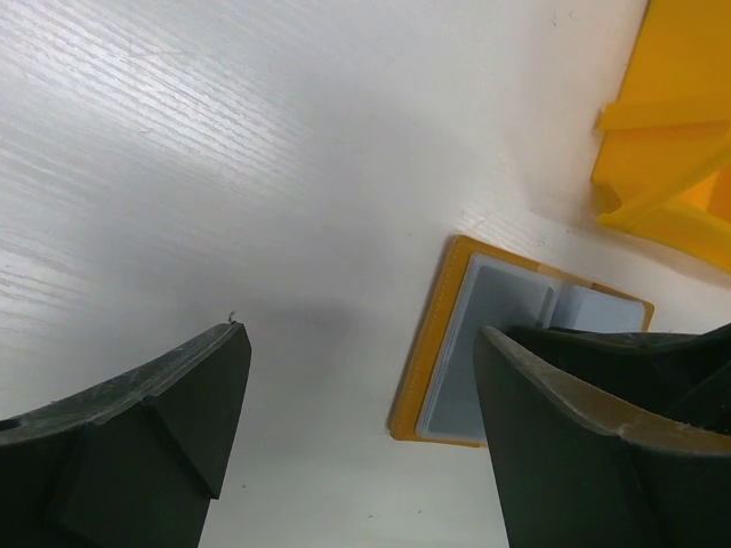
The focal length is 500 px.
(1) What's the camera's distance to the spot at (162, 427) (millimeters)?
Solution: 93 mm
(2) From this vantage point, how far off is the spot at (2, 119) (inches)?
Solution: 6.4 in
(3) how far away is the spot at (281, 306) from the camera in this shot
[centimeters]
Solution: 21.0 cm
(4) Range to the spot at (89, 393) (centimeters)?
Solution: 9.3 cm
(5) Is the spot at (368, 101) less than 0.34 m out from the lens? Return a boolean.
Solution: true
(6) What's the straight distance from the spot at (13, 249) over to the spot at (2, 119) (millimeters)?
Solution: 43 mm
